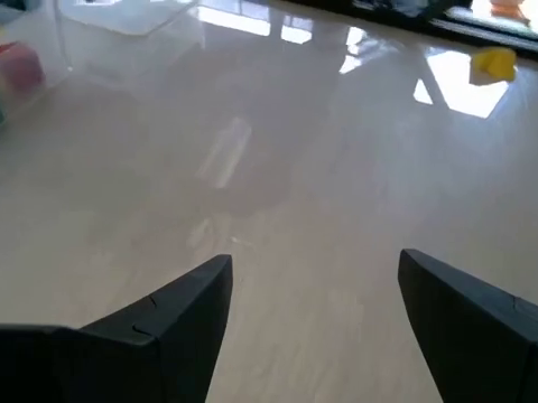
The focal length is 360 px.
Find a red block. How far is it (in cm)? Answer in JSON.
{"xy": [16, 61], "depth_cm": 32.0}
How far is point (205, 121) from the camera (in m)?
0.353
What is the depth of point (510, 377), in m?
0.061
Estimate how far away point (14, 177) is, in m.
0.279
